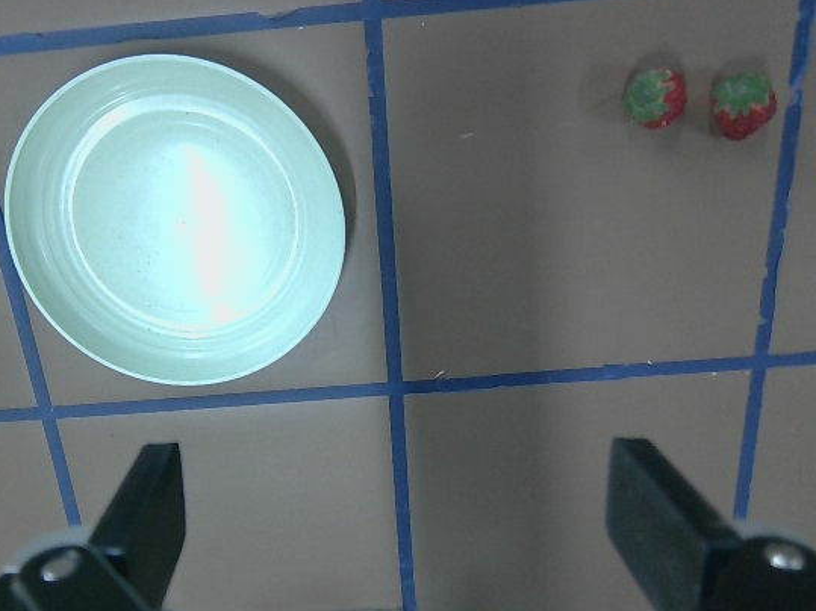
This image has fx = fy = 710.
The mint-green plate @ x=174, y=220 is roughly 0.197 metres across.
